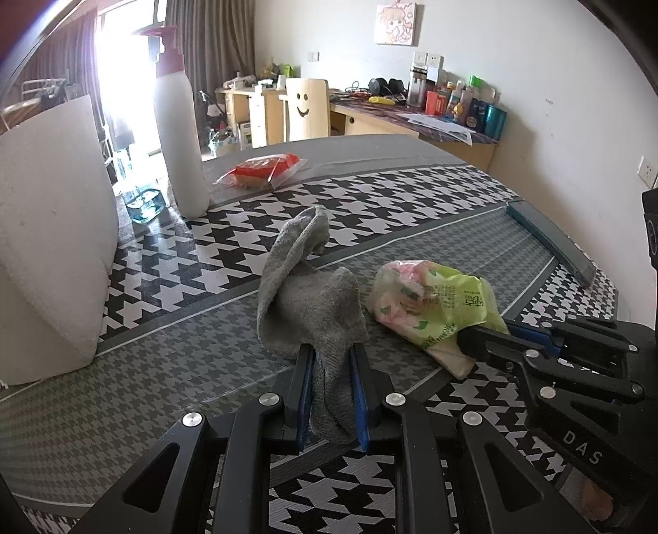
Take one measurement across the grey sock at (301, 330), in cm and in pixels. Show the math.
True size: about 5.7 cm
Edge pixels: (259, 339), (364, 317)
Size in pixels = sqrt((364 - 259)^2 + (339 - 317)^2) = 107 px
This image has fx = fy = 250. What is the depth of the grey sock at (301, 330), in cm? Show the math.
Distance = focal length * true size / size in pixels = 250 * 5.7 / 107 = 13.3 cm
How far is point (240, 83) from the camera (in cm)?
174.4
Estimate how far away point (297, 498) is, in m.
0.09
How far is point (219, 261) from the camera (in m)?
0.18
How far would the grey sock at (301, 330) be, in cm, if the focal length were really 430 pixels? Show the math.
Distance = focal length * true size / size in pixels = 430 * 5.7 / 107 = 22.9 cm
